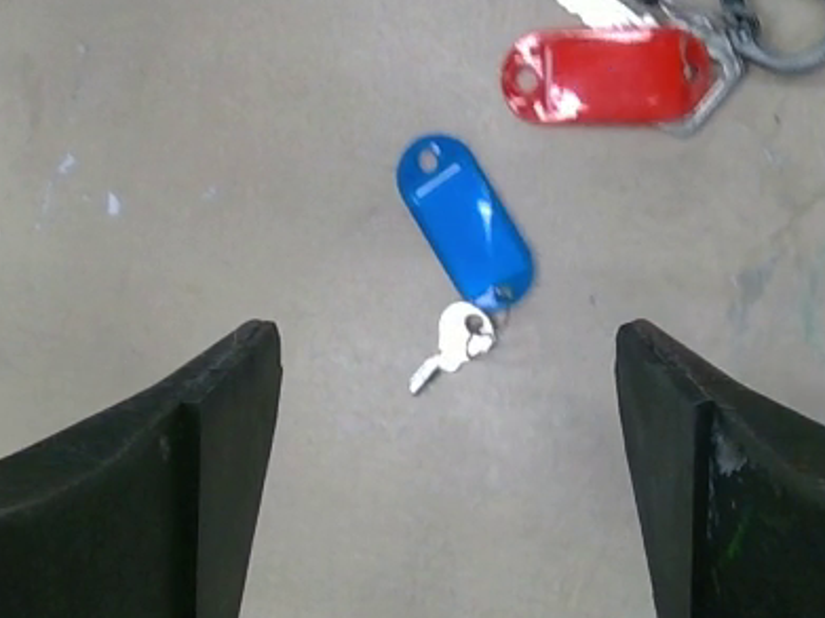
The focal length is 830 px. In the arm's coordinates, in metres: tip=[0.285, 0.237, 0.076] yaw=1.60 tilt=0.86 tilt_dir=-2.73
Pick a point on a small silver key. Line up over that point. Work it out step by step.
Small silver key: pixel (465, 325)
Where the gripper would land: (551, 287)
Offset right in the image ≈ -0.023 m
Offset up in the image ≈ -0.011 m
Image right, in the arm's axes = (cos(yaw), sin(yaw)) = (cos(1.60), sin(1.60)) = (-0.029, 1.000)
Image up, in the arm's axes = (-sin(yaw), cos(yaw)) = (-1.000, -0.029)
Move = offset right × image right + offset up × image up = -0.023 × (-0.029, 1.000) + (-0.011) × (-1.000, -0.029) = (0.012, -0.023) m
New position = tip + move = (0.285, 0.237) + (0.012, -0.023) = (0.297, 0.214) m
Length of the move = √(0.012² + (-0.023)²) = 0.026 m
Lined up before the move (within 0.02 m)? 0.026 ≥ 0.02, so no
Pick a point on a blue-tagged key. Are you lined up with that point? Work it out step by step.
Blue-tagged key: pixel (477, 245)
Where the gripper would land: (551, 287)
Offset right in the image ≈ -0.018 m
Offset up in the image ≈ 0.011 m
Image right, in the arm's axes = (cos(yaw), sin(yaw)) = (cos(1.60), sin(1.60)) = (-0.029, 1.000)
Image up, in the arm's axes = (-sin(yaw), cos(yaw)) = (-1.000, -0.029)
Move = offset right × image right + offset up × image up = -0.018 × (-0.029, 1.000) + 0.011 × (-1.000, -0.029) = (-0.010, -0.018) m
New position = tip + move = (0.285, 0.237) + (-0.010, -0.018) = (0.275, 0.219) m
Length of the move = √((-0.010)² + (-0.018)²) = 0.021 m
Lined up (within 0.02 m)? 0.021 ≥ 0.02, so no
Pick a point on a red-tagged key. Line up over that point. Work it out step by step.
Red-tagged key: pixel (646, 72)
Where the gripper would land: (551, 287)
Offset right in the image ≈ 0.025 m
Offset up in the image ≈ 0.051 m
Image right, in the arm's axes = (cos(yaw), sin(yaw)) = (cos(1.60), sin(1.60)) = (-0.029, 1.000)
Image up, in the arm's axes = (-sin(yaw), cos(yaw)) = (-1.000, -0.029)
Move = offset right × image right + offset up × image up = 0.025 × (-0.029, 1.000) + 0.051 × (-1.000, -0.029) = (-0.052, 0.024) m
New position = tip + move = (0.285, 0.237) + (-0.052, 0.024) = (0.233, 0.261) m
Length of the move = √((-0.052)² + 0.024²) = 0.057 m
Lined up before the move (within 0.02 m)? 0.057 ≥ 0.02, so no
